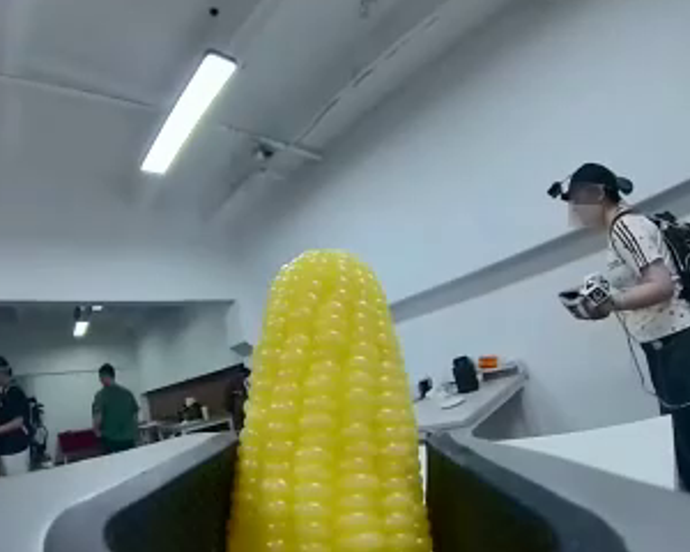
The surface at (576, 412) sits 1.880 m from the camera.
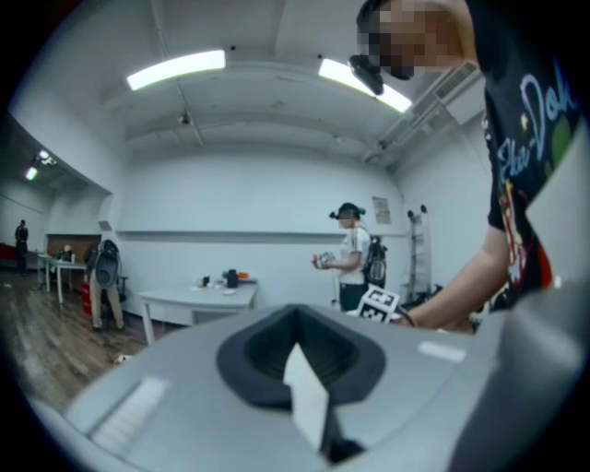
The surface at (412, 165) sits 2.265 m from the camera.
